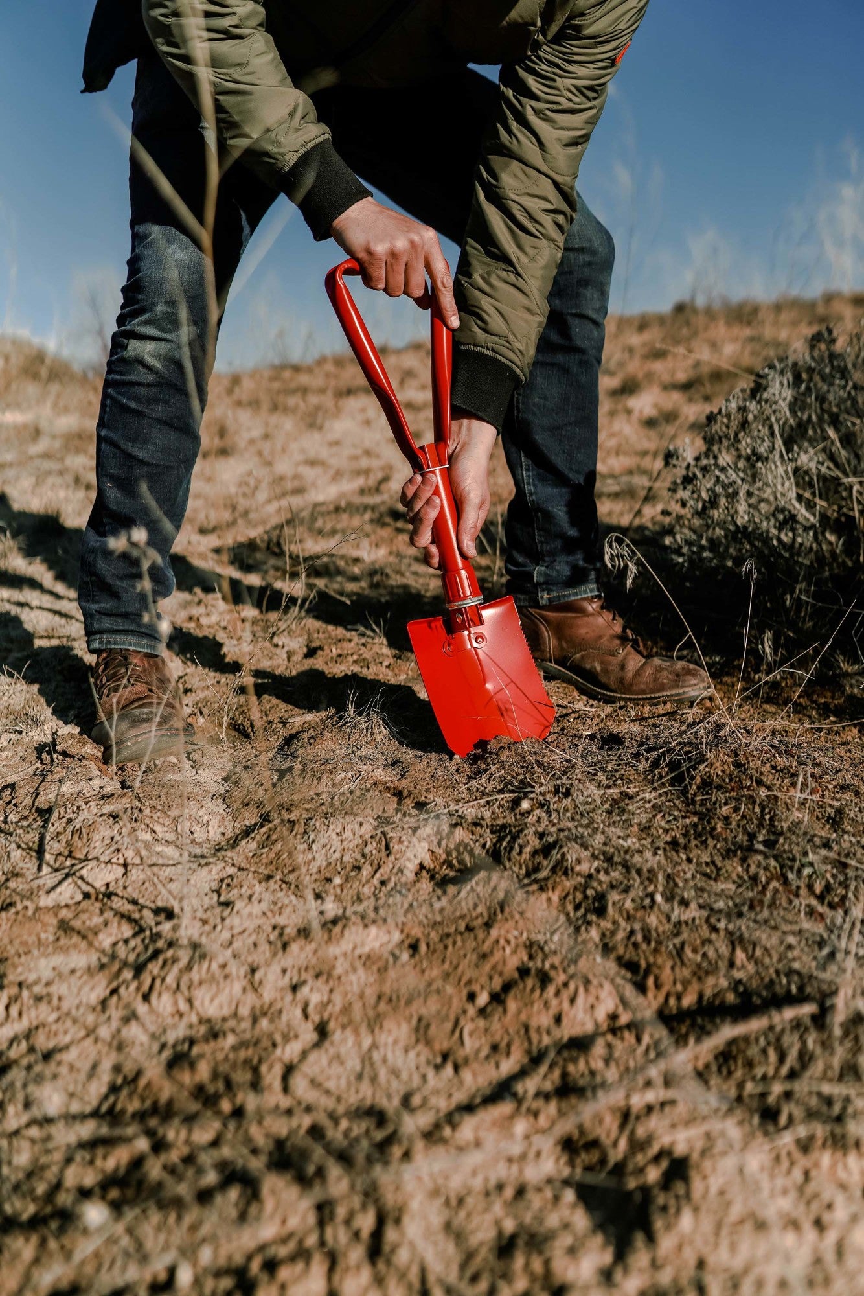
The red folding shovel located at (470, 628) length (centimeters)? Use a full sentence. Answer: Based on the photo, the length of the red folding shovel located at (470, 628) is estimated at 58.4 cm.
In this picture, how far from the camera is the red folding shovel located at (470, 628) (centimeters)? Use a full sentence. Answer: The red folding shovel located at (470, 628) is at a depth of 115.6 cm.
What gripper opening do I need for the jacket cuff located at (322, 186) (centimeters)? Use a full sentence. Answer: The breadth of the jacket cuff located at (322, 186) is about 9.8 cm.
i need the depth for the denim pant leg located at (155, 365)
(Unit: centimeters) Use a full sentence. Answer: The estimated depth of the denim pant leg located at (155, 365) from the camera is 112.7 cm.
